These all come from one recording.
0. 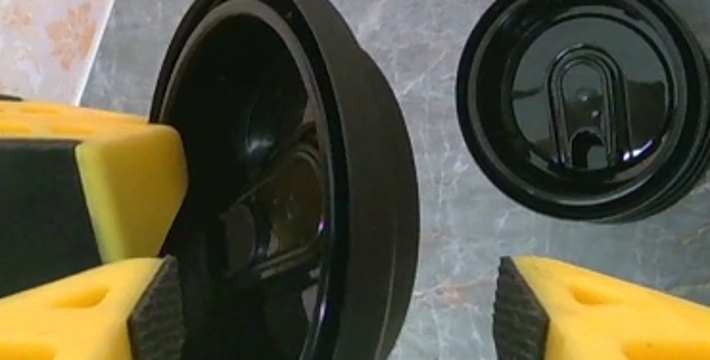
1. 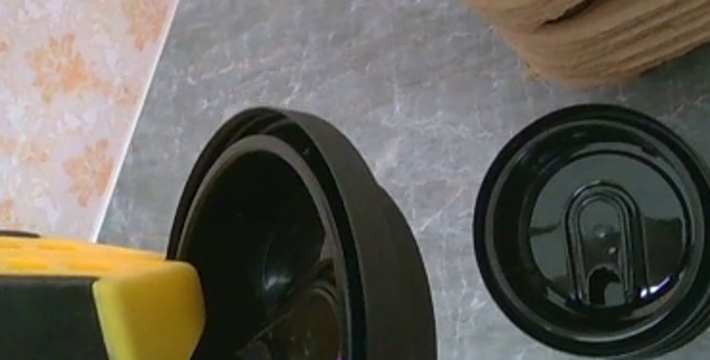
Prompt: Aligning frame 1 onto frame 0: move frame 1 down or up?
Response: up

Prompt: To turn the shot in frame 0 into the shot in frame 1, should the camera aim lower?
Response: no

